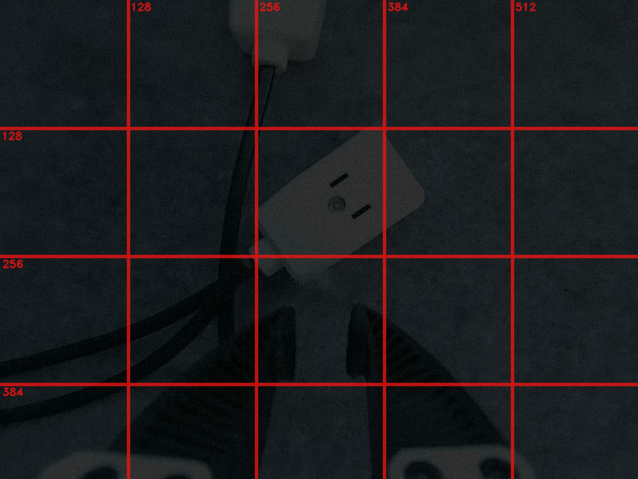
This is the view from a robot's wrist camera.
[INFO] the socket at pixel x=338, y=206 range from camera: 137 millimeters.
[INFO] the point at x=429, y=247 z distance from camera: 155 millimeters.
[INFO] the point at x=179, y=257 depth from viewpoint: 155 millimeters.
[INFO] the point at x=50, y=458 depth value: 152 millimeters.
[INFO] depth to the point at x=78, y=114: 156 millimeters.
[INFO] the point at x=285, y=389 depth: 153 millimeters.
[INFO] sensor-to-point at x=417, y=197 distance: 136 millimeters.
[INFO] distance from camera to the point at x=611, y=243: 155 millimeters.
